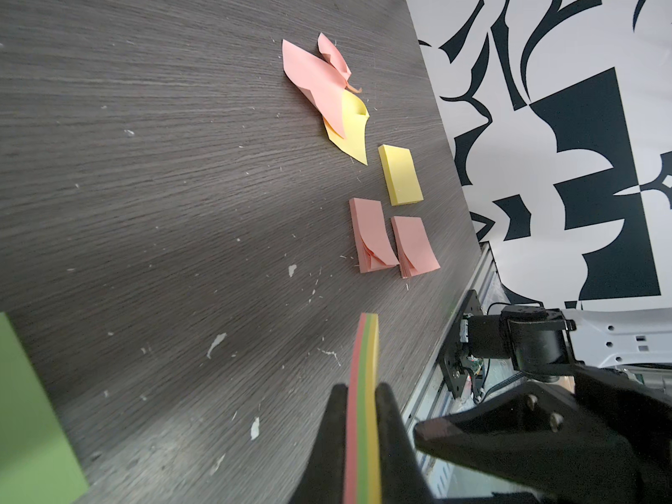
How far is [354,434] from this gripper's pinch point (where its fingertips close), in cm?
2.6

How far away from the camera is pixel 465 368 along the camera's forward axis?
0.41 metres

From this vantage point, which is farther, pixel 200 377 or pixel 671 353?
pixel 671 353

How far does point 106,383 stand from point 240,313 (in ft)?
0.23

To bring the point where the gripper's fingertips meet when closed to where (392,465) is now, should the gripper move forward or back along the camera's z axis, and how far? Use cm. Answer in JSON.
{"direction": "back", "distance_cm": 3.4}

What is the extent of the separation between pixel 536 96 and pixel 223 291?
0.68 m

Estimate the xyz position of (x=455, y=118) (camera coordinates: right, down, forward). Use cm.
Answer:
(28.7, -30.0, 64.6)

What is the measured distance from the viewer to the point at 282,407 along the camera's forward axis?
0.21m

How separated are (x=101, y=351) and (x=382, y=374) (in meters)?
0.23

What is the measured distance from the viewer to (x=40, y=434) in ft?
0.40

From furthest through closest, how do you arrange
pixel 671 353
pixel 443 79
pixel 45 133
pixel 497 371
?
pixel 443 79 → pixel 497 371 → pixel 671 353 → pixel 45 133

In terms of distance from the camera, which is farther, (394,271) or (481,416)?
(394,271)

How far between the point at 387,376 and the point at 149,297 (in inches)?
9.20

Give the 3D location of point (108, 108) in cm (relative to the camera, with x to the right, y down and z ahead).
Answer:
(-12.4, -7.4, 16.2)

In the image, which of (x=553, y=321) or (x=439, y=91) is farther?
(x=439, y=91)

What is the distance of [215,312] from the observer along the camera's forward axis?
18.5 cm

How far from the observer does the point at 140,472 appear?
148mm

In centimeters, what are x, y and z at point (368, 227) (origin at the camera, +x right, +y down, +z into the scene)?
(3.7, -2.6, 30.7)

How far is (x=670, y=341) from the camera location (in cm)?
28.6

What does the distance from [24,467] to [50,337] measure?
45 mm

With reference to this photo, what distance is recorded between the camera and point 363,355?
9.5cm

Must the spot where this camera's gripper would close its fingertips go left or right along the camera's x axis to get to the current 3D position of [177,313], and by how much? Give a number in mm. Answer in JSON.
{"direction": "left", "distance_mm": 97}

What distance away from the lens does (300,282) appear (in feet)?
0.78

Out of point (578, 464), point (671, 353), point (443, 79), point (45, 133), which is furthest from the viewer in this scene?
point (443, 79)

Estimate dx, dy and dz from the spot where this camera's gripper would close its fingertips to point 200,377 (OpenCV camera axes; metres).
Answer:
(-0.085, 0.021, 0.077)

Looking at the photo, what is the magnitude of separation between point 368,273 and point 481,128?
0.52 metres

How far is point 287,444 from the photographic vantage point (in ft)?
0.68
